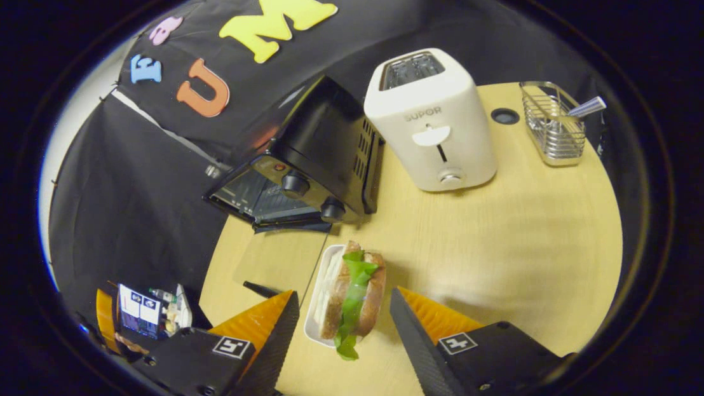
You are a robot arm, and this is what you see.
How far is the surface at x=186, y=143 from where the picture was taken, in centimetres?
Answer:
approx. 76.8 centimetres
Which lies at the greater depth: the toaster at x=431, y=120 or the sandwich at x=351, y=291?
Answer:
the toaster
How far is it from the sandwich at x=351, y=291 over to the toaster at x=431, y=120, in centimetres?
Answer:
approx. 18.7 centimetres
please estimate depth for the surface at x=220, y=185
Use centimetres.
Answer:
approx. 31.1 centimetres
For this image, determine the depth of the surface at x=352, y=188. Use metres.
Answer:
approx. 0.283 metres
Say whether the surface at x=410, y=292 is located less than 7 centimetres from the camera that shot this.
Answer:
no
